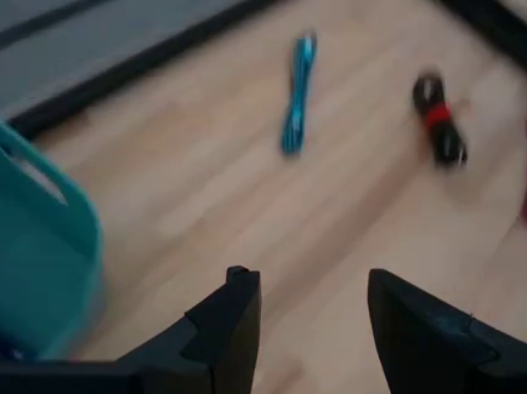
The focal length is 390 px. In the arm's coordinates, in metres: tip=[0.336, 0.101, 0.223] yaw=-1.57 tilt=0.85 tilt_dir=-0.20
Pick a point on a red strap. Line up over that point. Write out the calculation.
Red strap: at (440, 114)
Going straight down, the gripper lands at: (232, 379)
Error right in the picture ~ 0.212 m
Error up in the picture ~ 0.278 m
Picture right, in the arm's axes = (cos(yaw), sin(yaw)) = (cos(-1.57), sin(-1.57)) = (0.001, -1.000)
Picture up, in the arm's axes = (-sin(yaw), cos(yaw)) = (1.000, 0.001)
Move = error right * picture right + error up * picture up = 0.212 * (0.001, -1.000) + 0.278 * (1.000, 0.001) = (0.278, -0.212) m
New position = tip + move = (0.336, 0.101) + (0.278, -0.212) = (0.614, -0.111) m
Length of the move = sqrt(0.278**2 + (-0.212)**2) = 0.350 m
Lined up before moving (within 0.02 m)? 0.350 >= 0.02, so no
